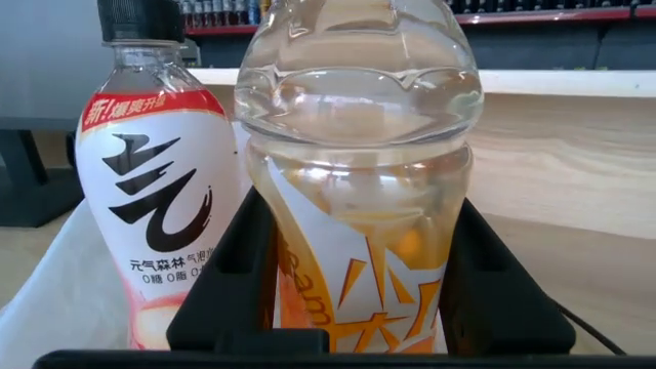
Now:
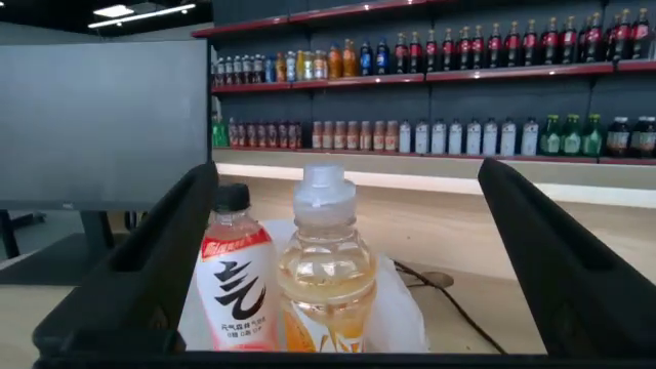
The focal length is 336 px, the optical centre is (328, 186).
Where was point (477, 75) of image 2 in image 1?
[476, 20]
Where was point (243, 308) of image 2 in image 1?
[168, 229]
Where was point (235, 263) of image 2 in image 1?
[145, 140]
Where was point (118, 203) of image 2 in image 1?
[40, 123]
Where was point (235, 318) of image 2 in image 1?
[153, 248]
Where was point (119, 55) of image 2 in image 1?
out of view
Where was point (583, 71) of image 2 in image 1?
[593, 17]
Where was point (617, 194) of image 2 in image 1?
out of view
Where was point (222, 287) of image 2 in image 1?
[122, 186]
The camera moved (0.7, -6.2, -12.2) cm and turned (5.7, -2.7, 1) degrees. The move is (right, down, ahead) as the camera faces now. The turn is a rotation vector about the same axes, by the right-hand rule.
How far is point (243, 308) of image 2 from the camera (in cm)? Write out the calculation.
Match in image 1: (168, 229)
Lens distortion: small
Corrected for the turn = (168, 229) rotated by (-5.7, 2.7, -1) degrees = (185, 265)
Shift in x = 185 - 243 = -58 px
Pixels from centre = 185 - 328 = -143 px
Depth = (focal length * move right - pixels from centre * move ahead) / shift = (336 * 0.7 - (-143) * (-12.2)) / (-58) = (235.2 - 1744.6) / (-58) = -1509.4 / (-58) = 26.0 cm
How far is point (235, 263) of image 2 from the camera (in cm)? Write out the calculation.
Match in image 1: (145, 140)
Lens distortion: small
Corrected for the turn = (145, 140) rotated by (-5.7, 2.7, -1) degrees = (166, 177)
Shift in y = 177 - 263 = -86 px
Pixels from centre = 177 - 186 = -9 px
Depth = (focal length * move down - pixels from centre * move ahead) / shift = (336 * (-6.2) - (-9) * (-12.2)) / (-86) = (-2083.2 - 109.8) / (-86) = -2193 / (-86) = 25.5 cm
